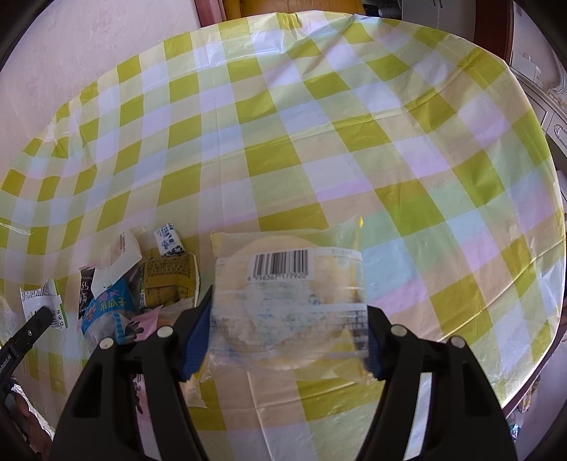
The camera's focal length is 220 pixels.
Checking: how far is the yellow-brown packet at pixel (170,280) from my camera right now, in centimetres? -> 14.5 centimetres
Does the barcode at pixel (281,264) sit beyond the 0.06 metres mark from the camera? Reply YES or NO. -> YES
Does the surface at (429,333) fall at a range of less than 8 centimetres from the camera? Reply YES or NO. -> NO
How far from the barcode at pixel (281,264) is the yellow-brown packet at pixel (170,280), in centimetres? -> 10.0 centimetres
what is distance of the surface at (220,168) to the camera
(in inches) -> 9.3 inches
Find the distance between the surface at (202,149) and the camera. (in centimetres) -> 26.0 centimetres
